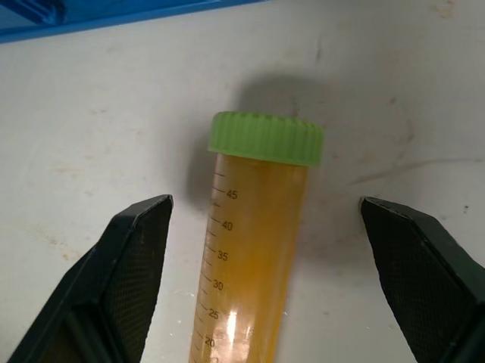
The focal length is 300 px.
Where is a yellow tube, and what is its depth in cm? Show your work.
Position in the image: (254, 250)
Endpoints: (205, 236), (295, 245)
Size in the image = √((295 − 205)² + (245 − 236)²) = 90 px
Physical size ≈ 2.8 cm
Depth = focal length × physical size / size in the image = 300 × 2.8 / 90 = 9.3 cm
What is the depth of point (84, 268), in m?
0.061
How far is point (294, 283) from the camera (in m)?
0.102
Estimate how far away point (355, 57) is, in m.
0.099
